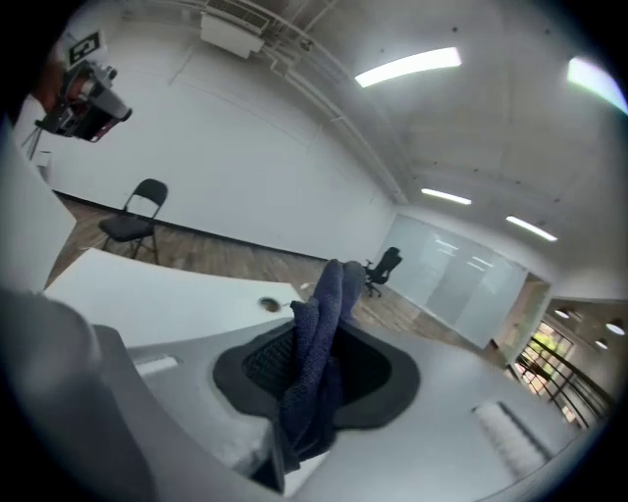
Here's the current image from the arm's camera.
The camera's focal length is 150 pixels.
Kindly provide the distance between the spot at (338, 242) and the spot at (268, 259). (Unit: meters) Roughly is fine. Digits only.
2.0
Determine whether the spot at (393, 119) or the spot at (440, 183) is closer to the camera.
spot at (393, 119)
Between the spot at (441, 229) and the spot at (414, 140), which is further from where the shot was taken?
spot at (441, 229)
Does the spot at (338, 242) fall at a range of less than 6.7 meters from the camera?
yes
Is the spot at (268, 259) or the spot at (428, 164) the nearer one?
spot at (268, 259)
